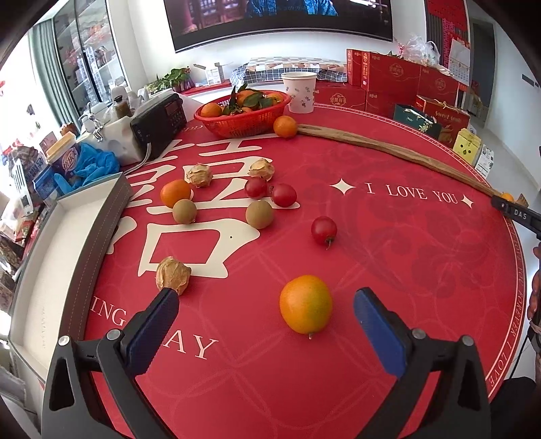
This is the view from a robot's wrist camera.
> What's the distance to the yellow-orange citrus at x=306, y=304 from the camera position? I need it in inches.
Somewhere near 4.5 in.
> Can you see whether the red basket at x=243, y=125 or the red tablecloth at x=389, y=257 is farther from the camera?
Looks like the red basket.
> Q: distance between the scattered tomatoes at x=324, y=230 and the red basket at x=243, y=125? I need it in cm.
Estimated: 21.9 cm.
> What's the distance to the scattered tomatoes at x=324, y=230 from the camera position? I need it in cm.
Depth: 16.1 cm.
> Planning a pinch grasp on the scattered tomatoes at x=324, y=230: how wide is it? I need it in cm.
Approximately 2.2 cm.
